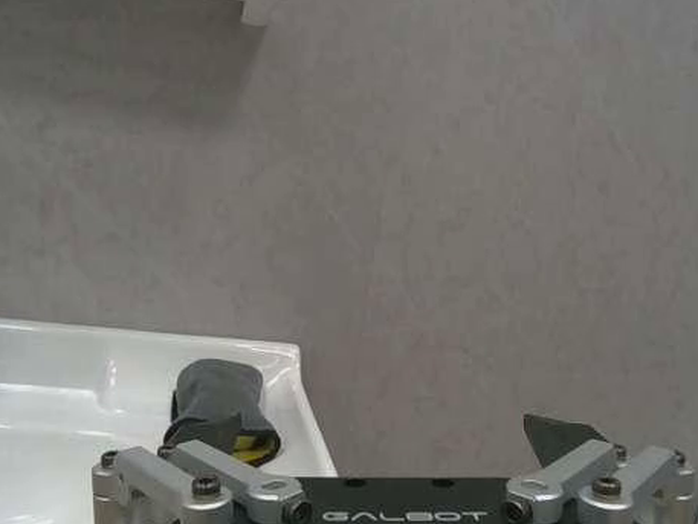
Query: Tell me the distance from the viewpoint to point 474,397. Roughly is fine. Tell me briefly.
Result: Roughly 81 centimetres.
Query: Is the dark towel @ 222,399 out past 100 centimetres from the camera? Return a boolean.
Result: false
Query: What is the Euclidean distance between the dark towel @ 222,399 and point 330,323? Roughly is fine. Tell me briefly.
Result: Around 21 centimetres.
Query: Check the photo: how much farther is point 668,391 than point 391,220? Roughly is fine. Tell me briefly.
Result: About 12 centimetres further away.
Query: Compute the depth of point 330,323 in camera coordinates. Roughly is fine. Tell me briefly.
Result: Depth: 75 centimetres.
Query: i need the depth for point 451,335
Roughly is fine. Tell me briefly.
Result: 78 centimetres from the camera.
